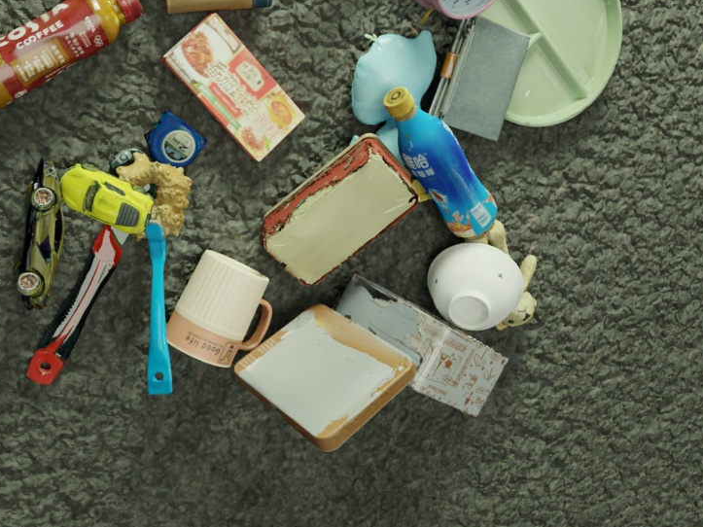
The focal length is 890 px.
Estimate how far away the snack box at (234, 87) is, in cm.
96.9
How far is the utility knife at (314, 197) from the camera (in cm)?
106.2
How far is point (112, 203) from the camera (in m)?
0.879
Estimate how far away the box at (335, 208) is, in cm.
98.6
